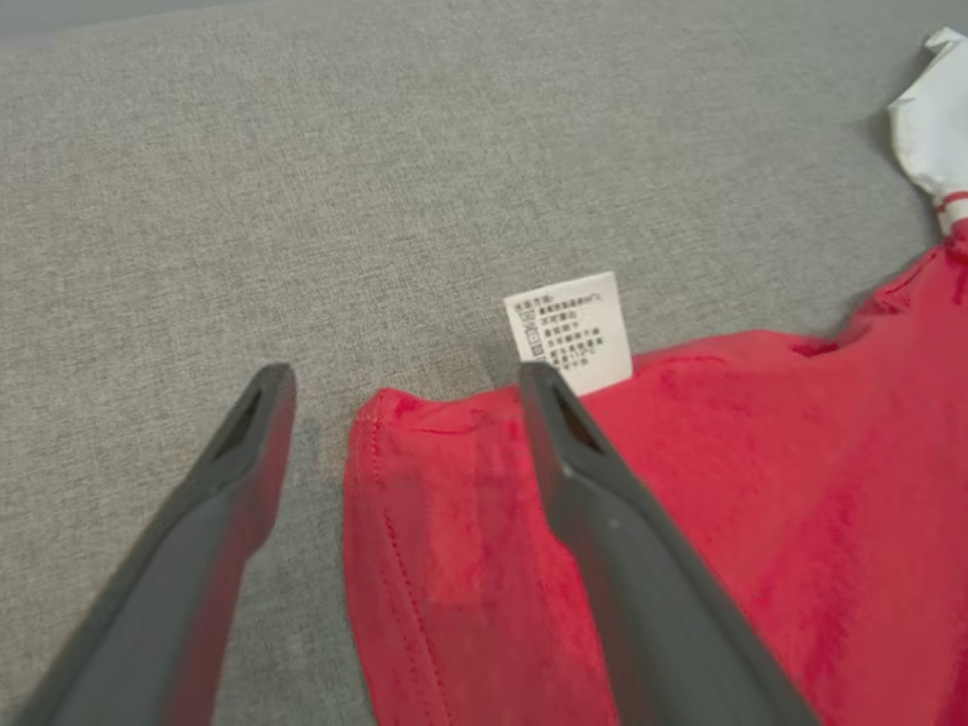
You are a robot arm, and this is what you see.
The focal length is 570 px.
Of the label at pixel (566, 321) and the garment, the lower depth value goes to the label.
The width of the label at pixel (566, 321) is 2.7 centimeters.
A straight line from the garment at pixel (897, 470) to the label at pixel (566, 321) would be 12.3 centimeters long.
